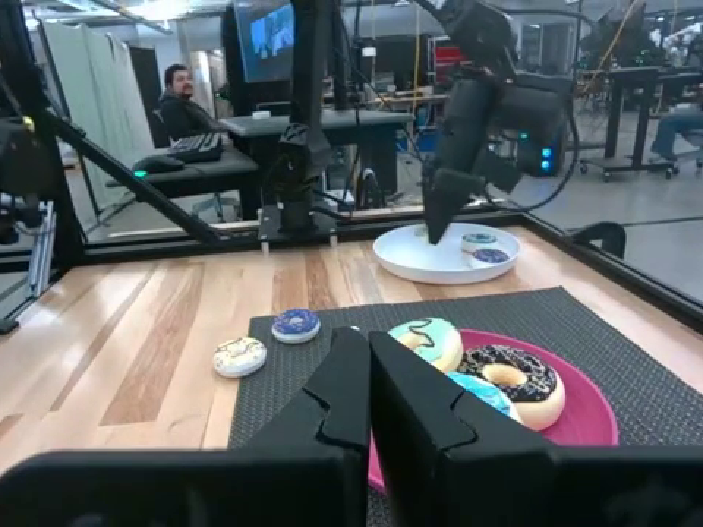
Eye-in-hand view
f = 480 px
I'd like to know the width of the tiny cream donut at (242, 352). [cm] 4.7 cm
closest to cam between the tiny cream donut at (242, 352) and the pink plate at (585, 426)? the pink plate
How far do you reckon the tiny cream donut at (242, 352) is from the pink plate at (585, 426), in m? 0.278 m
